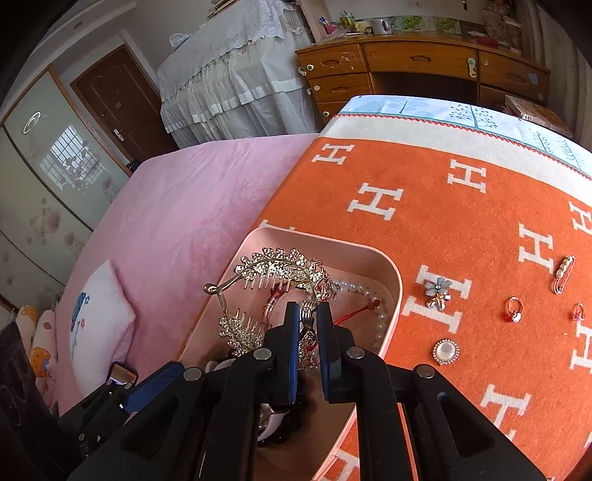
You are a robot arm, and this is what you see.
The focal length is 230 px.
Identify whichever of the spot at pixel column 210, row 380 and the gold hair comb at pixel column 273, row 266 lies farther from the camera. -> the gold hair comb at pixel column 273, row 266
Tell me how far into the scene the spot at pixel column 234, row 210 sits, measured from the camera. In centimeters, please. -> about 51.3 cm
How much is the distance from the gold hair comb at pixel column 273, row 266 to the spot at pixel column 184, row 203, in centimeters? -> about 65.1 cm
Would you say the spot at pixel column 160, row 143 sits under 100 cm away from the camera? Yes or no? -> no
